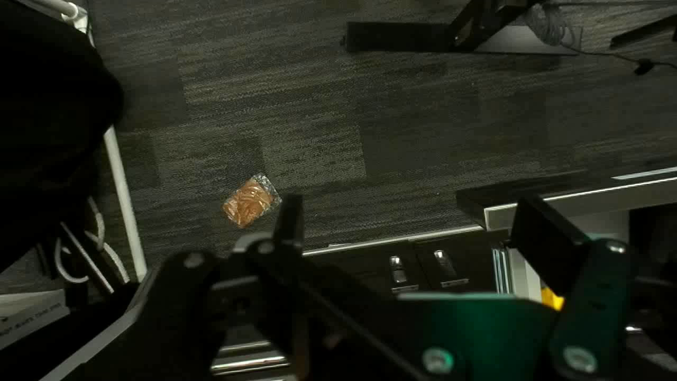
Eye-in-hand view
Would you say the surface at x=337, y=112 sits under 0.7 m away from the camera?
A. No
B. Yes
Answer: A
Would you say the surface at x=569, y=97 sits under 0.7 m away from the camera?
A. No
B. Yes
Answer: A
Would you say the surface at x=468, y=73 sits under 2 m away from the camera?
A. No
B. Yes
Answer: B
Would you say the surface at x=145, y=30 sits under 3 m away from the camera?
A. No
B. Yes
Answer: B
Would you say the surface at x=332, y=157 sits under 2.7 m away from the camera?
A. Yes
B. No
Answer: A
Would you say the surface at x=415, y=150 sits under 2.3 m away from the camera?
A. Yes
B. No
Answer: A
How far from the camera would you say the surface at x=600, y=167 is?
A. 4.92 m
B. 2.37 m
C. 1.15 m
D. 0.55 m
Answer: C
